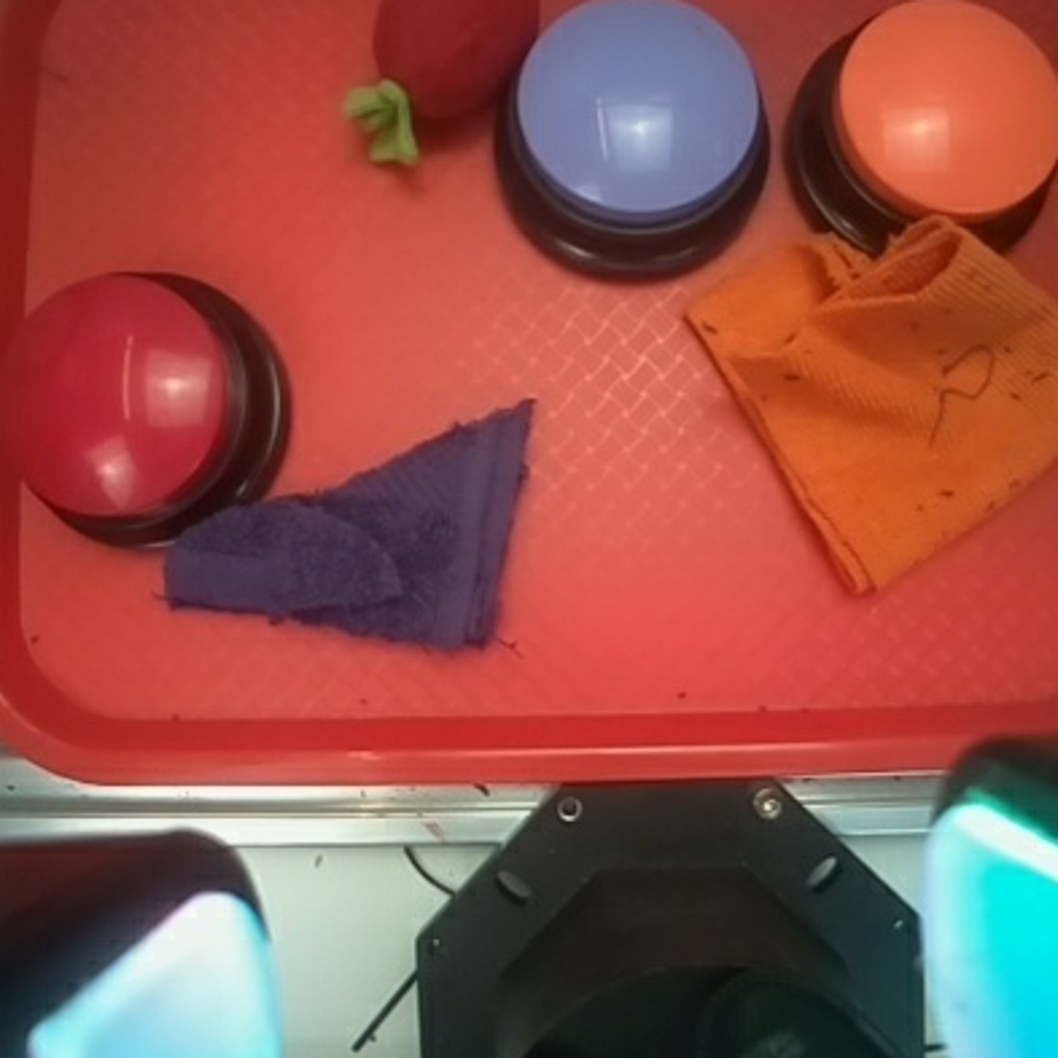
### What's the z-distance of the orange button from the camera? Tell me briefly.
Maybe 25.3 centimeters.

### I want to know how far the cloth is from the camera. Answer in a sentence.
I'd say 26.3 centimeters.

### Determine whether the cloth is wider than 20 centimeters.
no

